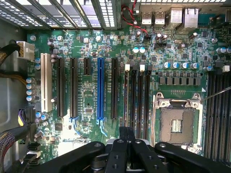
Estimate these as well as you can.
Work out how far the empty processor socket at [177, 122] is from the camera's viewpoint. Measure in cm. About 21.4 cm from the camera.
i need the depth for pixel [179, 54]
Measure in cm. The camera is 20.9 cm from pixel [179, 54].
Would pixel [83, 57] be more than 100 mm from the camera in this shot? Yes
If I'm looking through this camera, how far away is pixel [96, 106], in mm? Somewhere near 220 mm.
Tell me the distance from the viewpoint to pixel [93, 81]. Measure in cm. Maybe 21.7 cm.
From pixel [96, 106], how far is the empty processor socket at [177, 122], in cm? 12.5 cm
